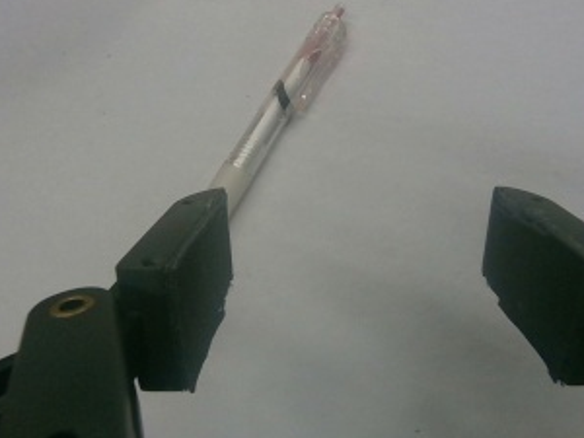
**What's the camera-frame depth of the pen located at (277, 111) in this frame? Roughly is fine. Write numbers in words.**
seventeen centimetres

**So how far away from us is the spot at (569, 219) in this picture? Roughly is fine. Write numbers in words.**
eight centimetres

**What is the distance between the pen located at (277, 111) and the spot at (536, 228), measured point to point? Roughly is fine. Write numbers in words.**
eleven centimetres

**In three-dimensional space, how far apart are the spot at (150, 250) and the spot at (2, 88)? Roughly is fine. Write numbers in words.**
twenty centimetres

